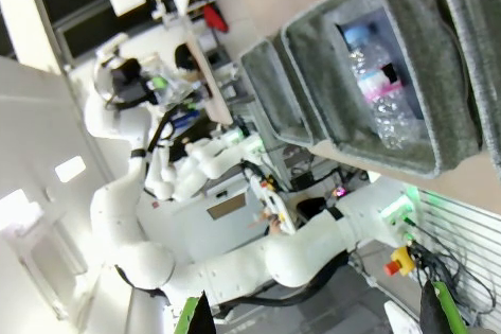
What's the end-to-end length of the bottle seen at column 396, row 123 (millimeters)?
176
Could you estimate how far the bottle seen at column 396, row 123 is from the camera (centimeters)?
48.4
